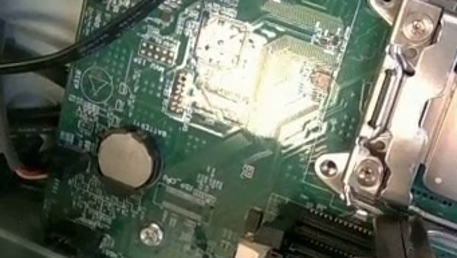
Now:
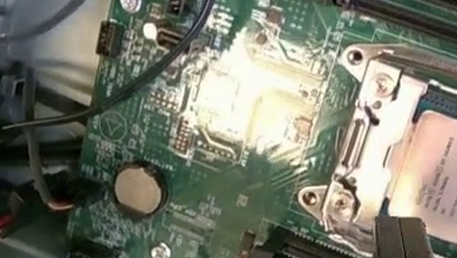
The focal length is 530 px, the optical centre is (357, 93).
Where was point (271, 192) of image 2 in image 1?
[282, 161]
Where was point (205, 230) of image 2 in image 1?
[204, 207]
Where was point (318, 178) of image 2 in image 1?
[338, 143]
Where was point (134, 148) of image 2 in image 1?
[122, 111]
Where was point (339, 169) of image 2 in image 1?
[365, 131]
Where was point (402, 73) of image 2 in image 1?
[443, 11]
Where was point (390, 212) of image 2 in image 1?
[425, 183]
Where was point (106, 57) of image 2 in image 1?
[90, 1]
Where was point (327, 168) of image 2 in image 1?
[350, 132]
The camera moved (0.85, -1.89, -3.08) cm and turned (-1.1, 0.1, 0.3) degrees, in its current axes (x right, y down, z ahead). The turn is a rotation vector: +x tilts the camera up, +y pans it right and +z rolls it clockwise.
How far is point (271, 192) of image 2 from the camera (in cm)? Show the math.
In image 1: (282, 161)
Lens distortion: small
Corrected for the turn = (282, 161) rotated by (1.1, -0.1, -0.3) degrees = (282, 151)
Parallax in y = 151 - 192 = -41 px
Pixels from centre = 151 - 93 = 58 px
Depth = (focal length × move down - pixels from centre × move ahead) / parallax = (530 × (-1.89) - 58 × (-3.08)) / (-41) = (-1001.7 - (-178.64)) / (-41) = -823.06 / (-41) = 20.1 cm
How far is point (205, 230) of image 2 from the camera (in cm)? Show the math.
In image 1: (204, 207)
Lens distortion: small
Corrected for the turn = (204, 207) rotated by (1.1, -0.1, -0.3) degrees = (204, 197)
Parallax in y = 197 - 230 = -33 px
Pixels from centre = 197 - 93 = 104 px
Depth = (focal length × move down - pixels from centre × move ahead) / parallax = (530 × (-1.89) - 104 × (-3.08)) / (-33) = (-1001.7 - (-320.32)) / (-33) = -681.38 / (-33) = 20.6 cm
